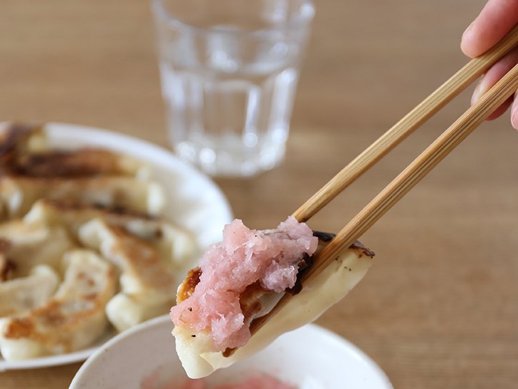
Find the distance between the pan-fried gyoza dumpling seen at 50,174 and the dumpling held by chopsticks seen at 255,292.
roughly 22.2 centimeters
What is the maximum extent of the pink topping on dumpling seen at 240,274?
roughly 5.0 centimeters
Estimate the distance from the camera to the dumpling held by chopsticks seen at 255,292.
roughly 39.3 centimeters
